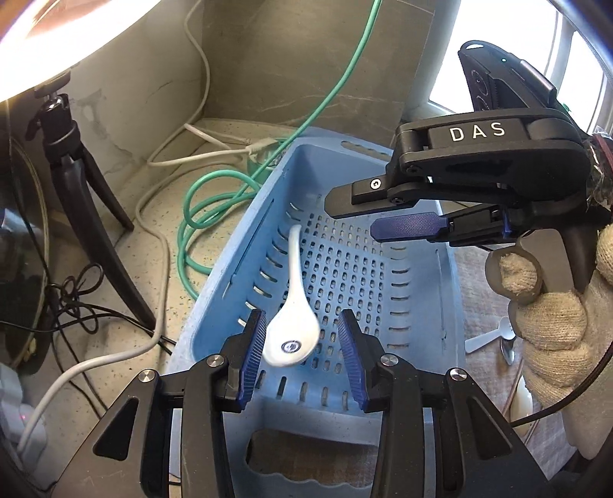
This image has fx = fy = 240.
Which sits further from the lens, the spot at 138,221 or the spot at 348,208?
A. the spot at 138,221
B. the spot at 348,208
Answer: A
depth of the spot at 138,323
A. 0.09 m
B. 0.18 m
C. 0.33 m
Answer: B
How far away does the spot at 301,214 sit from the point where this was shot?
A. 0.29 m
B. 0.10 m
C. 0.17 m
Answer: A
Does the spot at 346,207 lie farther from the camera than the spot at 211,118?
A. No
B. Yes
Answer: A
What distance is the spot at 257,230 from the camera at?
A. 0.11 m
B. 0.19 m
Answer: B
